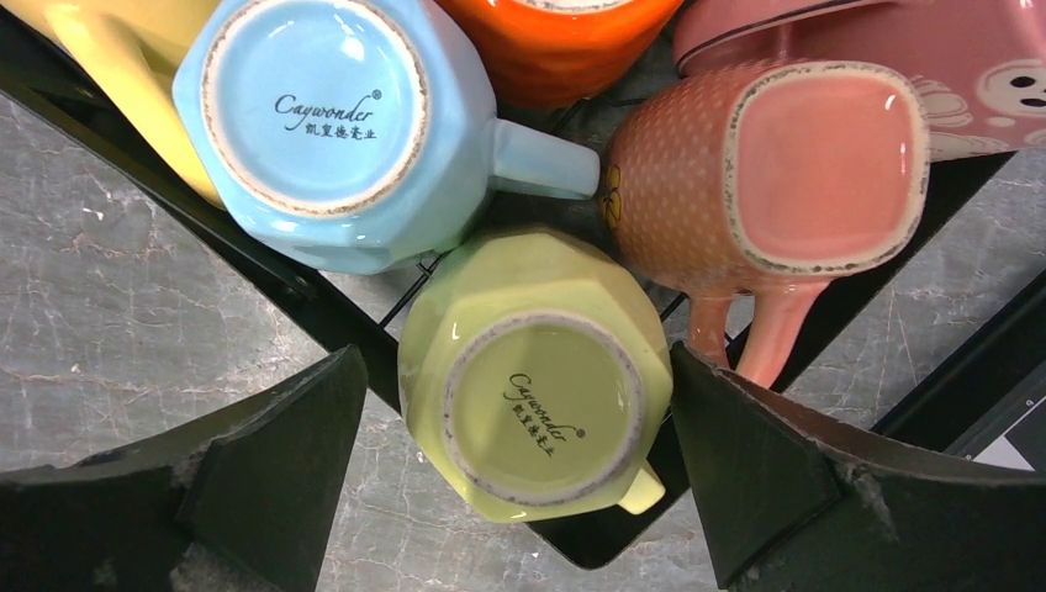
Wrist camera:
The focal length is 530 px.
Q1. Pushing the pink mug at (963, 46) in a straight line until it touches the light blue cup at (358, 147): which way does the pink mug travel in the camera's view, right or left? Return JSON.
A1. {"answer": "left"}

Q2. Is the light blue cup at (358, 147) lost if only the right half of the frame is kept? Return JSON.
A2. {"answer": "yes"}

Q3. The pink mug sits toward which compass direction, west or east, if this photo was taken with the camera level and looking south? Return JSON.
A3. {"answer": "west"}

